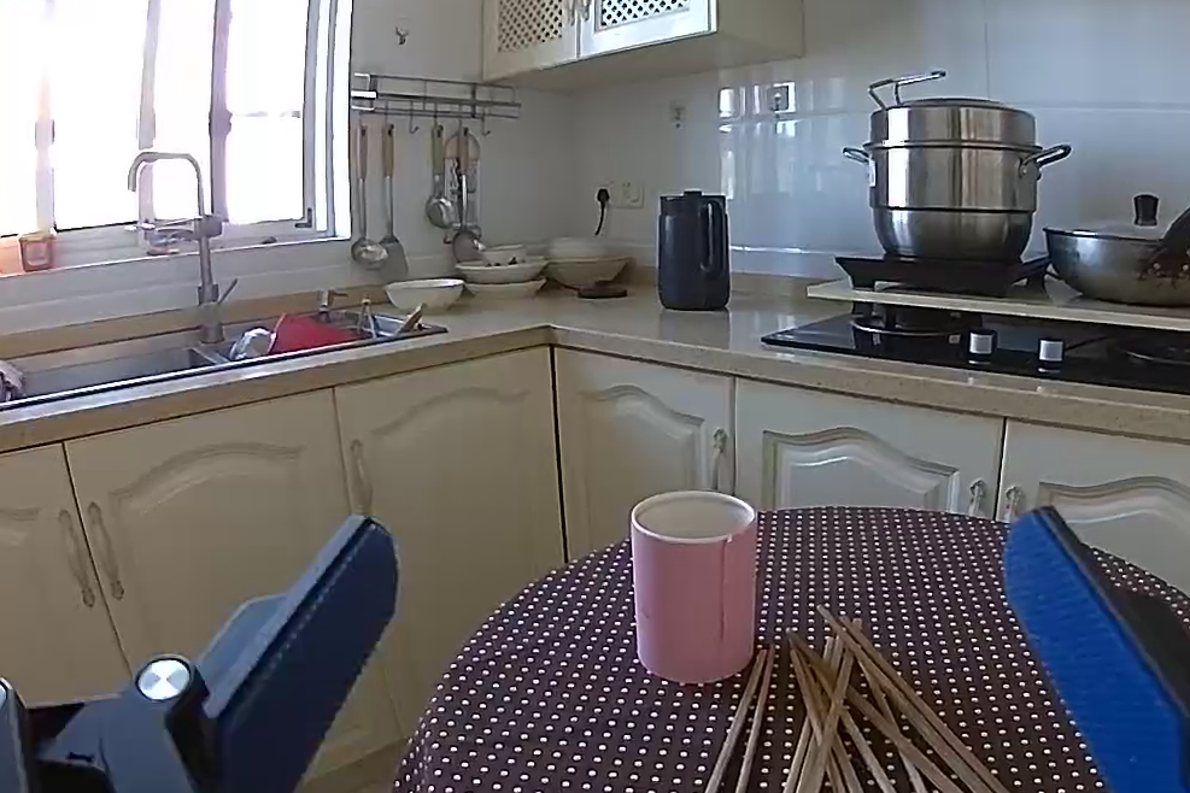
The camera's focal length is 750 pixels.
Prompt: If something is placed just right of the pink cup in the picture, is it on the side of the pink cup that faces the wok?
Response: yes

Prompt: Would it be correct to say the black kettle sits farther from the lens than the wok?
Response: yes

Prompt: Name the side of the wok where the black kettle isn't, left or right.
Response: right

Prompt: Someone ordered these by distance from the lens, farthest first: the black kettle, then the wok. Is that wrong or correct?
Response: correct

